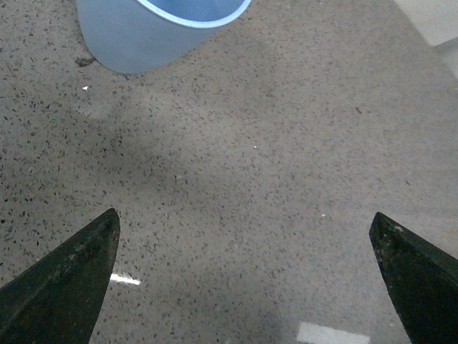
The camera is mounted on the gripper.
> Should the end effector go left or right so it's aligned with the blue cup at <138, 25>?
Left
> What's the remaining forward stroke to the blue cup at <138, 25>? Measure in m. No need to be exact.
0.06 m
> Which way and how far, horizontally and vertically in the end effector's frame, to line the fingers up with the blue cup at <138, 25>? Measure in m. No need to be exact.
0.04 m left / 0.05 m up
